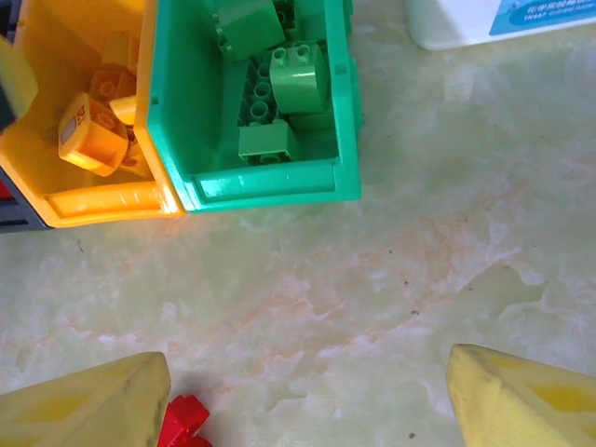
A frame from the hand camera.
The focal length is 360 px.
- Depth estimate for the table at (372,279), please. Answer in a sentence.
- Seen from the camera, the table at (372,279) lies at a depth of 9.5 inches.
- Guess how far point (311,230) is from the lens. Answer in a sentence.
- From the lens, point (311,230) is about 10.2 inches away.
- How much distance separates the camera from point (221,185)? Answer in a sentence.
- Point (221,185) sits 9.2 inches from the camera.
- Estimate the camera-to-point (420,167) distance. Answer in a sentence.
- The estimated depth of point (420,167) from the camera is 9.8 inches.
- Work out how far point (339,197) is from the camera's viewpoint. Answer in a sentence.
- The range from the camera to point (339,197) is 8.9 inches.
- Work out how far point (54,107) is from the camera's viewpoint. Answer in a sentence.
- The distance between the lens and point (54,107) is 11.1 inches.
